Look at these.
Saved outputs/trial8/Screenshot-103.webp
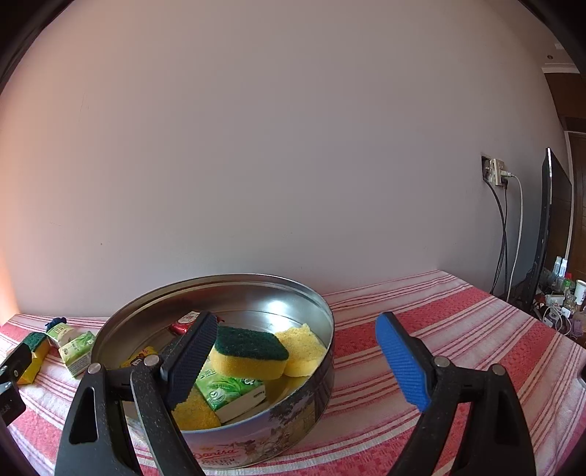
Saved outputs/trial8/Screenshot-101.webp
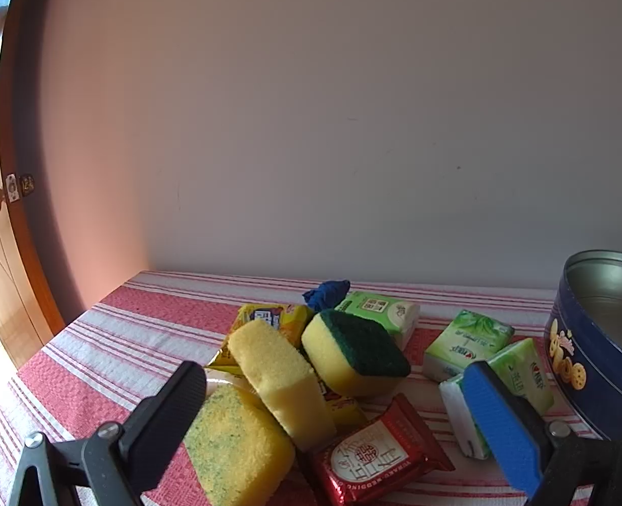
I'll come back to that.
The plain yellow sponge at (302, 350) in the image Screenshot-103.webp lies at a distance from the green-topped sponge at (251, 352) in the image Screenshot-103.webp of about 0.067 metres.
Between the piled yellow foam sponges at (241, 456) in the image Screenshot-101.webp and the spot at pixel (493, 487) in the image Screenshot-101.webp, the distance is 0.144 metres.
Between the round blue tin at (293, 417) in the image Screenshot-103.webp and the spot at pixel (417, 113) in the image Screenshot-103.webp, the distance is 0.551 metres.
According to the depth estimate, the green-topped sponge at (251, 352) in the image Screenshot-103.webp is 0.184 metres from the camera.
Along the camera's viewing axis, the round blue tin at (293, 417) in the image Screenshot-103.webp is 0.128 metres out.
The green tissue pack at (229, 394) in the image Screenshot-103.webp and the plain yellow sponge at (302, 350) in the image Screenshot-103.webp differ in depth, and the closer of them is the green tissue pack.
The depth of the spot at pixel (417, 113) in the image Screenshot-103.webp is 0.368 metres.
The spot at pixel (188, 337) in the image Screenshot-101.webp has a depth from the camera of 0.293 metres.
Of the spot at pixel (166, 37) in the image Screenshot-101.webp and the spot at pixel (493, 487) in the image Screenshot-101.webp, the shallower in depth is the spot at pixel (493, 487) in the image Screenshot-101.webp.
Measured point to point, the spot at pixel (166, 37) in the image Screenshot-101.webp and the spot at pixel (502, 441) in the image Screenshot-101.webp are 0.518 metres apart.
